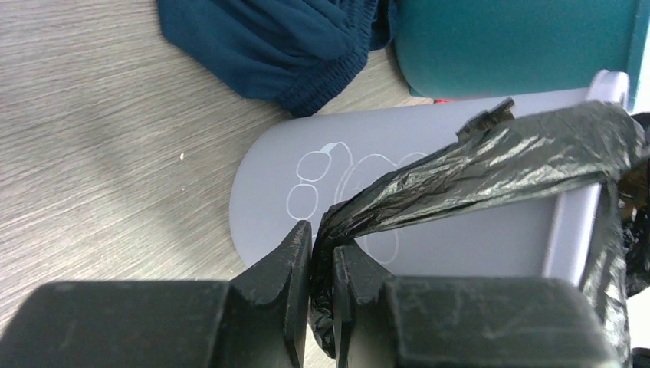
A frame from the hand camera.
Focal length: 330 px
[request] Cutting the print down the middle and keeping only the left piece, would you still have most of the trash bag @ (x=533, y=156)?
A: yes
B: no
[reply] B
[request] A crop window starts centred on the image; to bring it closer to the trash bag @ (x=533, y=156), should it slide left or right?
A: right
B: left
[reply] A
